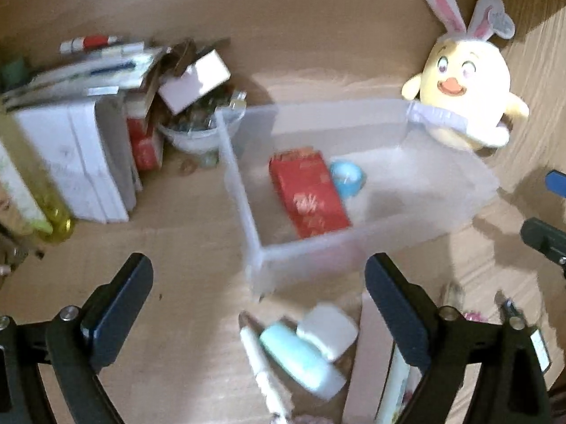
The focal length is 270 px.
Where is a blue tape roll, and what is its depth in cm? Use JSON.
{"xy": [347, 178], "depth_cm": 27.5}
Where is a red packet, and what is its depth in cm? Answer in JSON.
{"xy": [309, 195], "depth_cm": 26.0}
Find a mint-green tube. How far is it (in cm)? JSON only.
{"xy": [300, 360], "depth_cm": 15.7}
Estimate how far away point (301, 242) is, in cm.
15.8
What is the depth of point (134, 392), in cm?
14.2
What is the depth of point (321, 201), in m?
0.258
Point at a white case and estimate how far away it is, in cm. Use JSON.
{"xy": [329, 331], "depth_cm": 15.4}
